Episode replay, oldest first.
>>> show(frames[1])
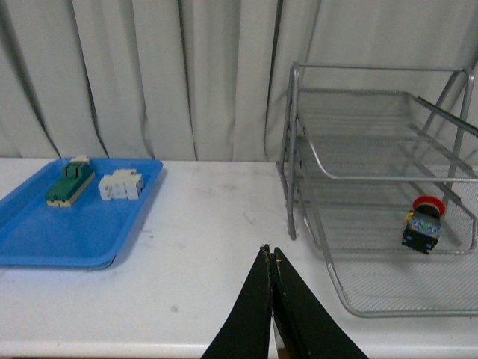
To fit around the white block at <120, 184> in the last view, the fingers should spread 0.086m.
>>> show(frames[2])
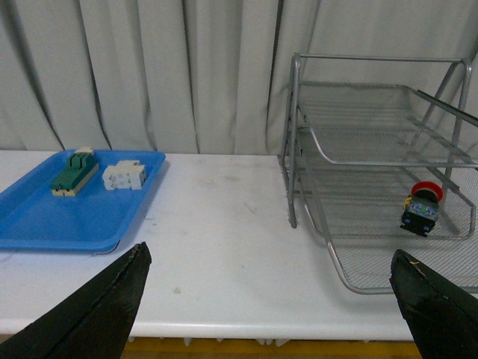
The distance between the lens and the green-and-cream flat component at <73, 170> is 0.640m.
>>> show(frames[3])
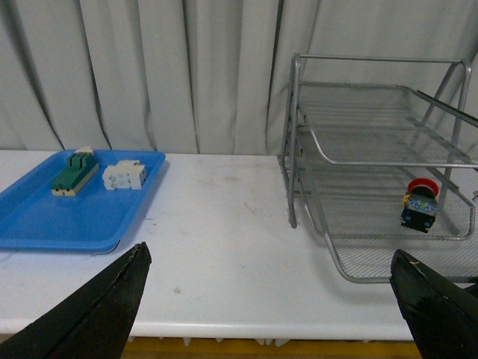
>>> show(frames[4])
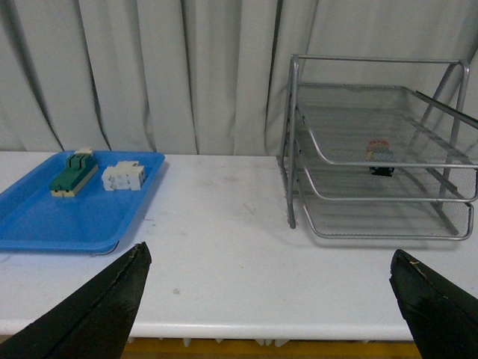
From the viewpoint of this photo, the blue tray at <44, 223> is 0.520m away.
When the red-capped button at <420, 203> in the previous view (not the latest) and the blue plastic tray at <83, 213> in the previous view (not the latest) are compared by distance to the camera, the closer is the red-capped button.
